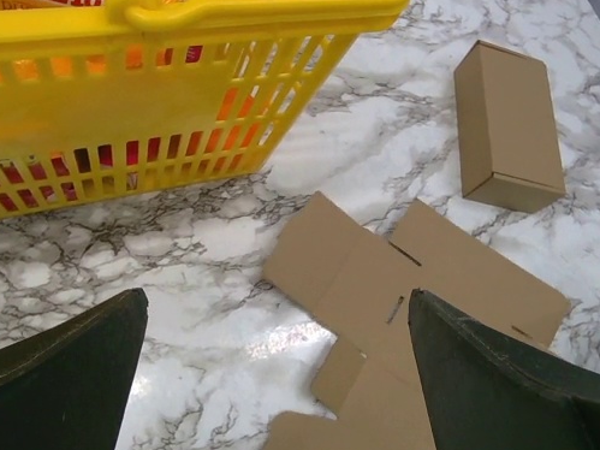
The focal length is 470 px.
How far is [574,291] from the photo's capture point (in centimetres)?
50.9

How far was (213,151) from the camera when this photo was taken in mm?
371

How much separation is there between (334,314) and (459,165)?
237 mm

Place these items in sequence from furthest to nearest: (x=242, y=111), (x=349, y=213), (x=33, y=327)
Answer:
1. (x=349, y=213)
2. (x=33, y=327)
3. (x=242, y=111)

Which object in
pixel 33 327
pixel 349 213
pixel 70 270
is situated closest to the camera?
pixel 33 327

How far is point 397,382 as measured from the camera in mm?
414

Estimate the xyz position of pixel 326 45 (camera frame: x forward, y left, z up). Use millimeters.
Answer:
(283, -16, 107)

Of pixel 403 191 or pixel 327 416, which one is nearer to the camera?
pixel 327 416

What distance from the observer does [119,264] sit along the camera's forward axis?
15.31 inches

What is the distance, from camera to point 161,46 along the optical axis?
219mm

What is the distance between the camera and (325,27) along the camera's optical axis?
0.810ft

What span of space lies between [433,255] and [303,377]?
0.586 feet

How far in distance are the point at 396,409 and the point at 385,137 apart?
0.282 metres

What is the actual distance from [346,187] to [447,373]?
376mm

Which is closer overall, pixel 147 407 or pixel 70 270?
pixel 147 407

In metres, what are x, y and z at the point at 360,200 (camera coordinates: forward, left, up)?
(0.480, -0.061, 0.025)

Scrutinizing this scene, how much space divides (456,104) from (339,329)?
1.051 feet

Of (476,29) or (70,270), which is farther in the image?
(476,29)

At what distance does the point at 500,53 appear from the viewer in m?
0.549

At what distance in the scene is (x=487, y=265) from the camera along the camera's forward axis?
474mm

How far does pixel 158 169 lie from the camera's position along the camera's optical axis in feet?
1.214

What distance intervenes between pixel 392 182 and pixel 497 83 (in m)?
0.167

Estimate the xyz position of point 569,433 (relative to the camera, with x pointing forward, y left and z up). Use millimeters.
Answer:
(62, -36, -28)
